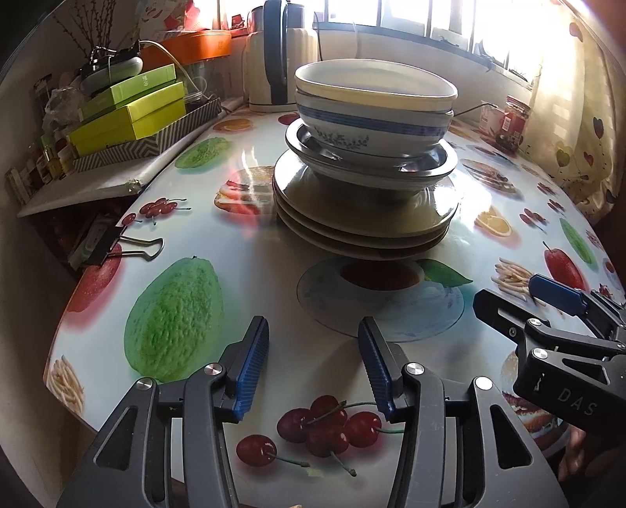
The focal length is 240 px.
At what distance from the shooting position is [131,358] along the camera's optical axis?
10.9 centimetres

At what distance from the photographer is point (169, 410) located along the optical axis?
5.8 centimetres

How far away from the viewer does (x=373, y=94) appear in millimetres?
93

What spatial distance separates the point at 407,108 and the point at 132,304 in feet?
0.685

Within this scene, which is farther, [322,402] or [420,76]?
[420,76]

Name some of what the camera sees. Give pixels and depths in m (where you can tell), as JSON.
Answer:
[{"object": "binder clip", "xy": [125, 244], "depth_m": 0.171}, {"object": "steel dish", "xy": [430, 164], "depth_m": 0.136}, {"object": "orange box", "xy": [188, 43]}, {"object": "cream kettle", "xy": [282, 59], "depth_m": 0.274}]

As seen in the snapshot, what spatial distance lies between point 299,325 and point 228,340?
4.1 cm

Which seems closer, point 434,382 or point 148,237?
point 434,382

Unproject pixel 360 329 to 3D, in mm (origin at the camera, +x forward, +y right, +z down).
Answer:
(115, 25, 34)

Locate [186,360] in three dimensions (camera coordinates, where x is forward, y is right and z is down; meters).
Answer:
(0.113, -0.069, 0.055)

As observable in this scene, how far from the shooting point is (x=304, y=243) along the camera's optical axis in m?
0.169

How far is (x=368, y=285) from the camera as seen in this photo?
0.480 feet

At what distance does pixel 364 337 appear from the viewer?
10.7 cm

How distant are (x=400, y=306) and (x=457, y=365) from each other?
2.02 inches

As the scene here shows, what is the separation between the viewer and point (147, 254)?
0.162 m

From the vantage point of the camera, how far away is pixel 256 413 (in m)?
0.098

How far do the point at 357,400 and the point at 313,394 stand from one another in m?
0.022
